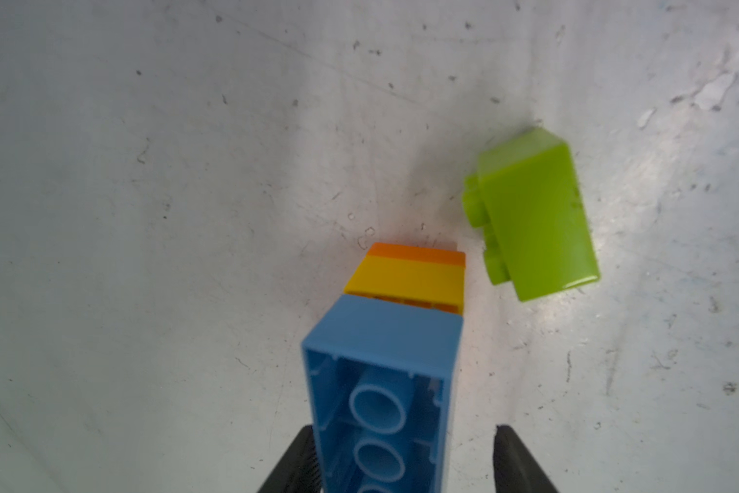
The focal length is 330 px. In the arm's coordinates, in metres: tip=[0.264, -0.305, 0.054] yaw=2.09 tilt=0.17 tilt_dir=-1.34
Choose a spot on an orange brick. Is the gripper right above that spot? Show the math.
Orange brick: pixel (416, 253)
Where the gripper would land: (407, 441)
Gap right in the image ≈ -0.001 m
Gap up in the image ≈ 0.042 m
Image right, in the arm's axes = (cos(yaw), sin(yaw)) = (cos(2.09), sin(2.09)) = (-0.496, 0.868)
Image up, in the arm's axes = (-sin(yaw), cos(yaw)) = (-0.868, -0.496)
Move = gap right × image right + gap up × image up = -0.001 × (-0.496, 0.868) + 0.042 × (-0.868, -0.496) = (-0.036, -0.022) m
New position = tip + move = (0.264, -0.305) + (-0.036, -0.022) = (0.228, -0.327) m
Distance to move = √((-0.036)² + (-0.022)²) = 0.042 m
Lined up (within 0.02 m)? 0.042 ≥ 0.02, so no
